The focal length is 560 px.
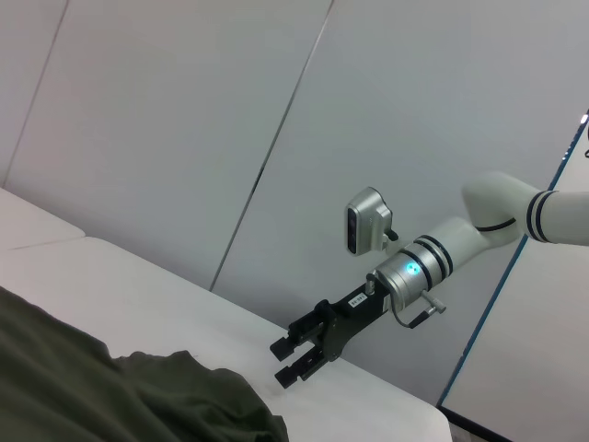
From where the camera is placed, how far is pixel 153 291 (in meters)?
0.73

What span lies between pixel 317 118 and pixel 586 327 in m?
1.91

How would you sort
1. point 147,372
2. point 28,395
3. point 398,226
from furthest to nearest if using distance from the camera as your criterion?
1. point 398,226
2. point 147,372
3. point 28,395

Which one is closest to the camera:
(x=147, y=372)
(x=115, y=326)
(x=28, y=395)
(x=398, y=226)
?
(x=28, y=395)

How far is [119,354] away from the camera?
546 mm

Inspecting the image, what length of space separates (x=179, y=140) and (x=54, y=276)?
0.29m

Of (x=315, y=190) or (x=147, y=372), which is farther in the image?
(x=315, y=190)

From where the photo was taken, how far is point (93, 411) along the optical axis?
432 millimetres

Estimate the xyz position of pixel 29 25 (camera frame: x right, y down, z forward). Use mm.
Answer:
(-398, -307, 872)

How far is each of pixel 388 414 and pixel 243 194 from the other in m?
0.36

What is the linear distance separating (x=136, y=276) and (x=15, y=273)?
173 millimetres

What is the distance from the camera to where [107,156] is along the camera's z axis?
2.836ft

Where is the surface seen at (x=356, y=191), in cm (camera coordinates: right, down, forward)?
(9.7, -4.7, 79.8)

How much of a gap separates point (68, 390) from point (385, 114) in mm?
538

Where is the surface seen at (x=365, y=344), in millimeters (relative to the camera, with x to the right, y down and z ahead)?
(112, 174, 812)

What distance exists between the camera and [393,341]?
2.639 ft

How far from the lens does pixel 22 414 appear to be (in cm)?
40.7

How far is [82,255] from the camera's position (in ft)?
2.48

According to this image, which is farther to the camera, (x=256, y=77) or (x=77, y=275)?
(x=256, y=77)

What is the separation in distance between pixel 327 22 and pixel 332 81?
81 mm

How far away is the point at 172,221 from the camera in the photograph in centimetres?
85.3

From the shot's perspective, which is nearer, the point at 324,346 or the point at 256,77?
the point at 324,346

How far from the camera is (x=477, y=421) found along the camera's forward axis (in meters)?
2.34
